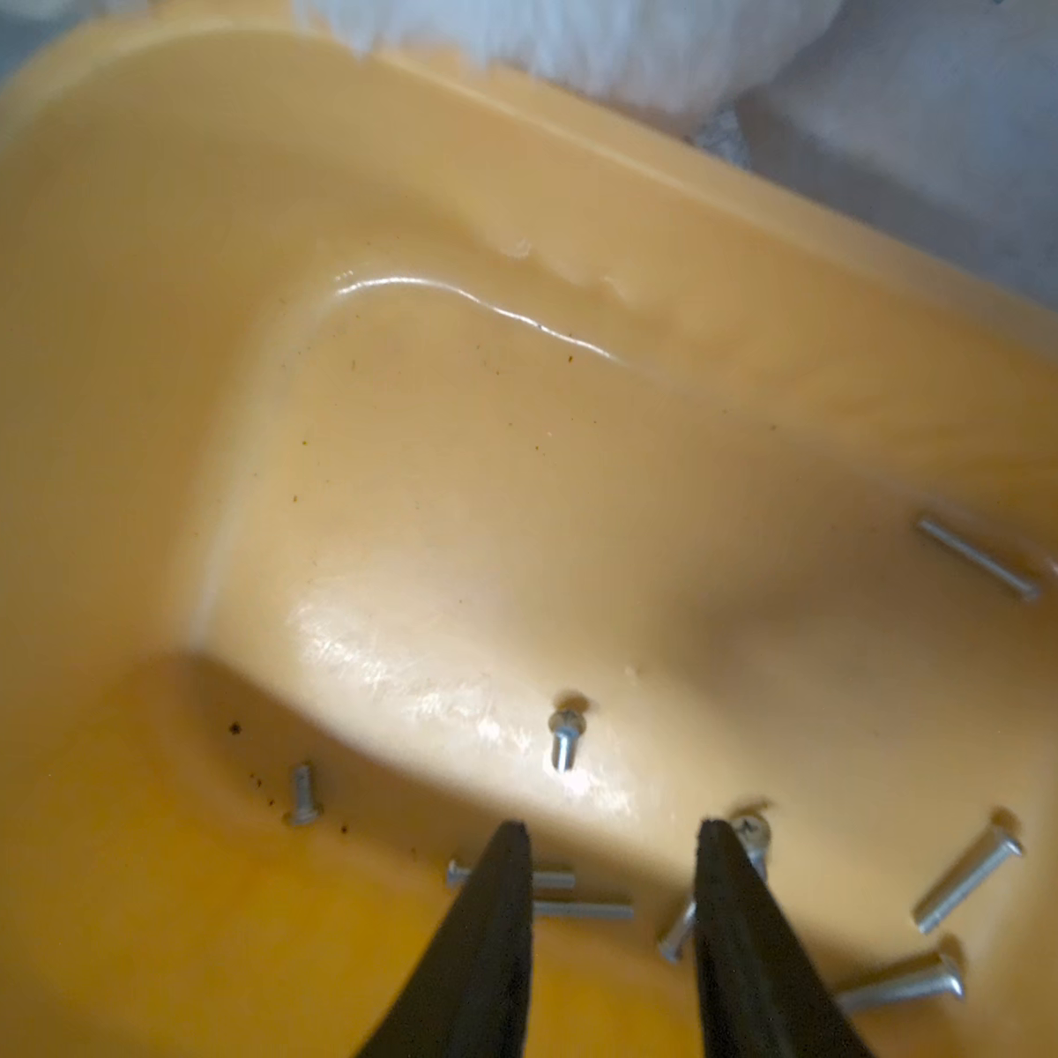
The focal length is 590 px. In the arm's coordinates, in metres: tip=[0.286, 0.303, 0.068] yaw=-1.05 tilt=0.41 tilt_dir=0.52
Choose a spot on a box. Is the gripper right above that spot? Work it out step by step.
Box: at (108, 384)
Where the gripper would land: (582, 724)
Offset right in the picture: about -0.085 m
Offset up in the picture: about 0.073 m
Picture right, in the arm's axes = (cos(yaw), sin(yaw)) = (cos(-1.05), sin(-1.05)) = (0.498, -0.867)
Picture up, in the arm's axes = (-sin(yaw), cos(yaw)) = (0.867, 0.498)
Move = offset right * picture right + offset up * picture up = -0.085 * (0.498, -0.867) + 0.073 * (0.867, 0.498) = (0.021, 0.110) m
Target = tip + move = (0.286, 0.303) + (0.021, 0.110) = (0.307, 0.413) m
Distance to move = sqrt(0.021^2 + 0.110^2) = 0.112 m
Lined up (within 0.02 m)? 0.112 >= 0.02, so no
